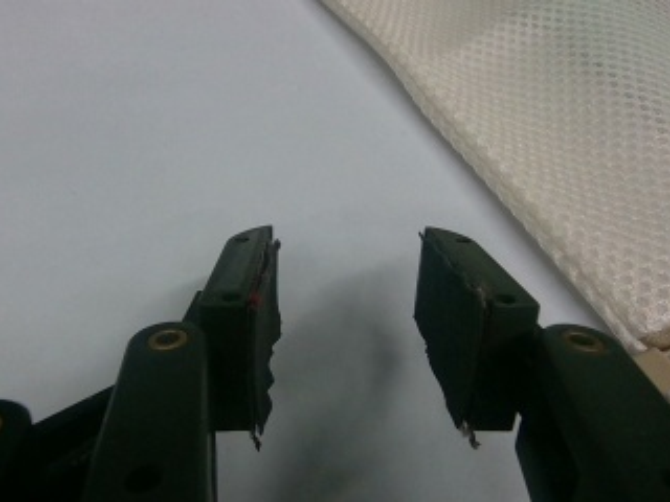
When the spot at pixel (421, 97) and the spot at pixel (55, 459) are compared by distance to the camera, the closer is the spot at pixel (55, 459).
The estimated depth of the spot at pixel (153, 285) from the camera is 0.124 metres.
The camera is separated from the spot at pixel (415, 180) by 0.155 metres.
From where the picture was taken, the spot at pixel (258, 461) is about 0.103 metres away.
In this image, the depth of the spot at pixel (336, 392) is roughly 0.113 metres.
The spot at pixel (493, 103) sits 0.174 metres from the camera.
